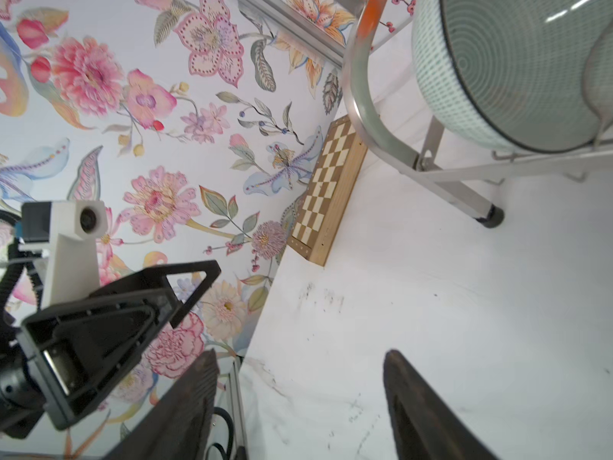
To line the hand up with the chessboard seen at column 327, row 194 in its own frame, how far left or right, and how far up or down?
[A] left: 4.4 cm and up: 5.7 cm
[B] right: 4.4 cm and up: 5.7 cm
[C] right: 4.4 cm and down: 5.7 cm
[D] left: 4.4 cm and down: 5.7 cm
C
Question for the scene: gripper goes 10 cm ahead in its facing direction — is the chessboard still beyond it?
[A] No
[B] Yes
B
